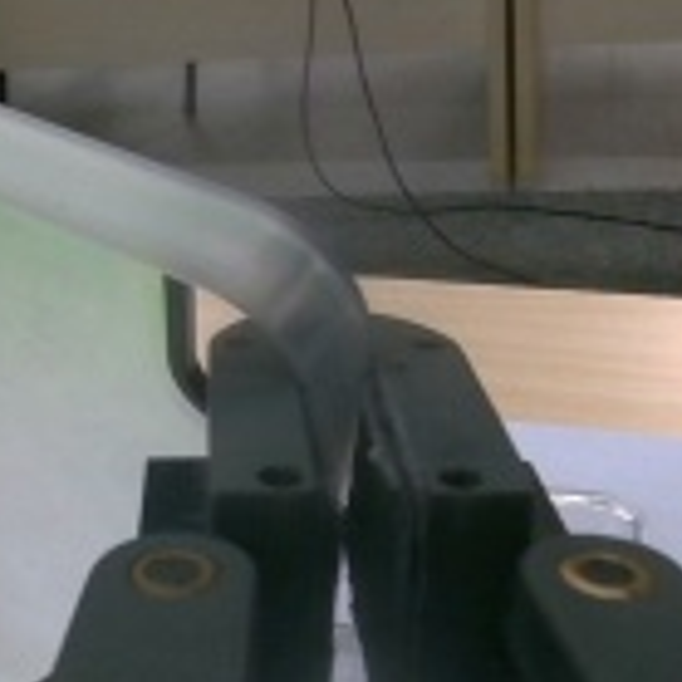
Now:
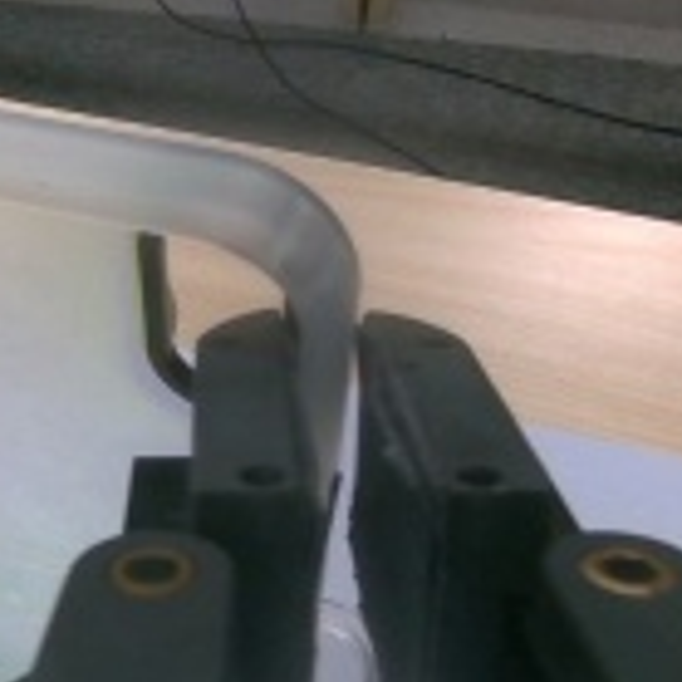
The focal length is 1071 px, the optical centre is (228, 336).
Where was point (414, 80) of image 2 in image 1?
[567, 229]
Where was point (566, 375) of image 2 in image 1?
out of view
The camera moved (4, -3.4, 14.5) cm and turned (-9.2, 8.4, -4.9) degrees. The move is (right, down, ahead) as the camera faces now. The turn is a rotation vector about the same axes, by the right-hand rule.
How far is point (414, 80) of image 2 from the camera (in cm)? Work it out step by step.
Match in image 1: (567, 229)
Lens distortion: small
Corrected for the turn = (567, 229) rotated by (9.2, -8.4, 4.9) degrees = (422, 81)
Disparity in x = 422 − 414 = 8 px, too small to triangulate
Depth by eye ≈ 146.3 cm
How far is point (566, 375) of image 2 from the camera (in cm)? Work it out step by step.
Match in image 1: out of view, so can't triangulate
Depth by eye ≈ 28.9 cm
